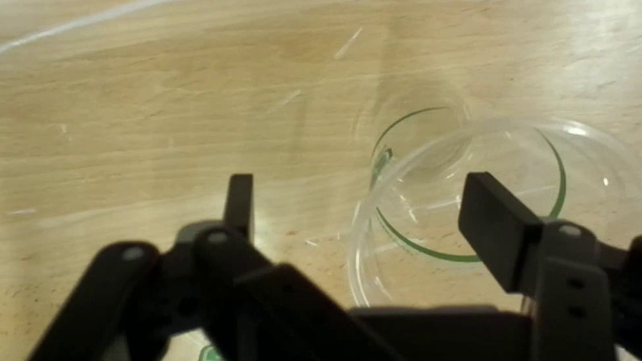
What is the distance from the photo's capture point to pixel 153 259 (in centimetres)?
10.8

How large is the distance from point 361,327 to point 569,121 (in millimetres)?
219

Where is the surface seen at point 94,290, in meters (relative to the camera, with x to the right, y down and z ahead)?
(-0.046, 0.022, 0.094)

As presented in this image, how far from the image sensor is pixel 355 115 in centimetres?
25.1

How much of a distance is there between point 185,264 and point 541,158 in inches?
8.39

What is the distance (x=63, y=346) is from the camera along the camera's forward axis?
80 mm

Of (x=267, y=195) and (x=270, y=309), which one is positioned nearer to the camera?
(x=270, y=309)

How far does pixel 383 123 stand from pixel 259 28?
0.260ft

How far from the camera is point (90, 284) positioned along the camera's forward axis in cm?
9.6

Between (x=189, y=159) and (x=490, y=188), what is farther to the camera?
(x=189, y=159)

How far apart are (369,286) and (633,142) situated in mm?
156

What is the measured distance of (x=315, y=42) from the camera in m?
0.237

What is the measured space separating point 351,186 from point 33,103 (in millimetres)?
174

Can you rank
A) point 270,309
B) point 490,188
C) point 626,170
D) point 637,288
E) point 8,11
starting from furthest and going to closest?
point 626,170 > point 8,11 > point 490,188 > point 637,288 > point 270,309

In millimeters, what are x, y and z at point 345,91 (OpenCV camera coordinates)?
(12, -46, 246)

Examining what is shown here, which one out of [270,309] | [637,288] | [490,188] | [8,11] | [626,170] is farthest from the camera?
[626,170]

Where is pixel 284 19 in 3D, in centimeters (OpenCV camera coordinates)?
(-1.8, -7.9, 23.3)

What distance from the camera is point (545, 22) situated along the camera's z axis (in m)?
0.236

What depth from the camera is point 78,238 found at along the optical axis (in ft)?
0.870

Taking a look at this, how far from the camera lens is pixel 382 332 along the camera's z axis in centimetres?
8.7

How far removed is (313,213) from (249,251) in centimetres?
15.5

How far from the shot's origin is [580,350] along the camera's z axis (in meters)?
0.077

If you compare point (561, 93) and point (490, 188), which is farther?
point (561, 93)
